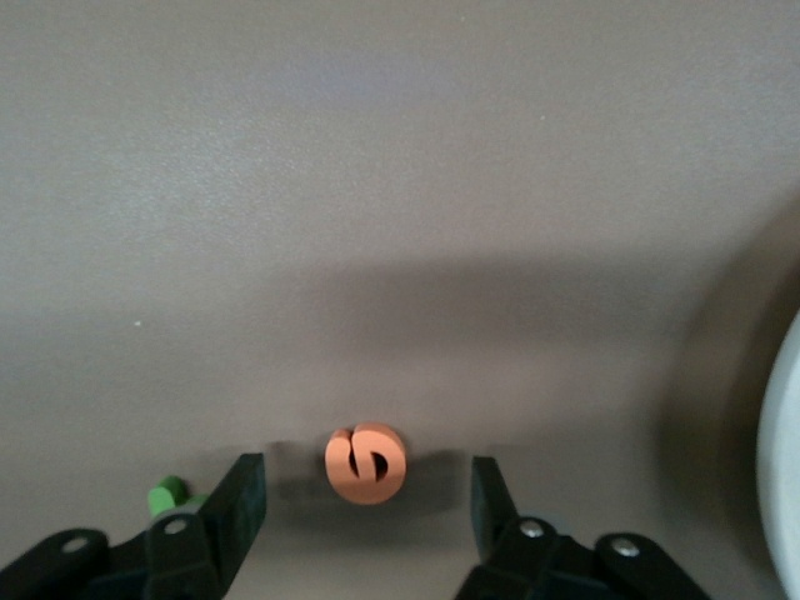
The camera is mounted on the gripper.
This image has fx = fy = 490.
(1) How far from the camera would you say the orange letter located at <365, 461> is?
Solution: 15.6 cm
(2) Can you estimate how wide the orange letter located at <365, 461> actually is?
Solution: 2.6 cm
